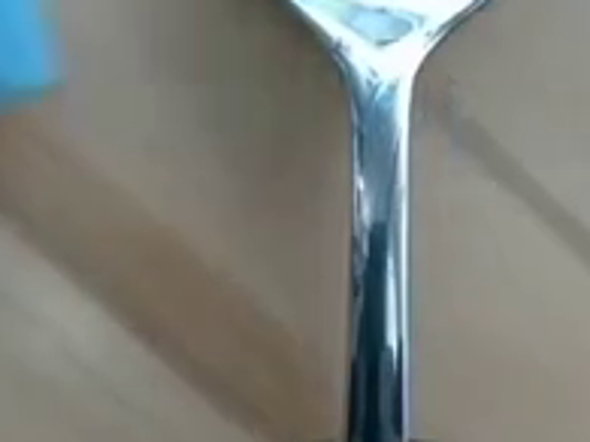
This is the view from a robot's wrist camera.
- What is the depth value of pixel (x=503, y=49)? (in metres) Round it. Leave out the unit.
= 0.12
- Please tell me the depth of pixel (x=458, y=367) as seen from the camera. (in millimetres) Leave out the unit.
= 120
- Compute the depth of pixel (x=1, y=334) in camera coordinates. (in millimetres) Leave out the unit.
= 114
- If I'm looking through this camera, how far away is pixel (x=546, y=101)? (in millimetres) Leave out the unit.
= 124
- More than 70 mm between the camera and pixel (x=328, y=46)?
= Yes.
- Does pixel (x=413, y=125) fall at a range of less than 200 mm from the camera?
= Yes.
